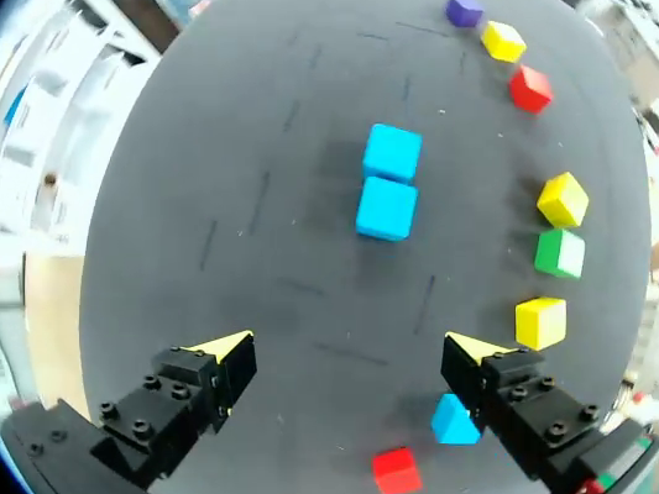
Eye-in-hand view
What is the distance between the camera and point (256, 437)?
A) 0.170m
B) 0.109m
A
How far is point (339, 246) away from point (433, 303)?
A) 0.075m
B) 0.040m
A
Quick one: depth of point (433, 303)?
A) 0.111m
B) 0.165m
B
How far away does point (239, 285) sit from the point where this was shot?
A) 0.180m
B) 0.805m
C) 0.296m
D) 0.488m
A
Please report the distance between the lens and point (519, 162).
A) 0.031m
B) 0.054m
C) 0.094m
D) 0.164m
D
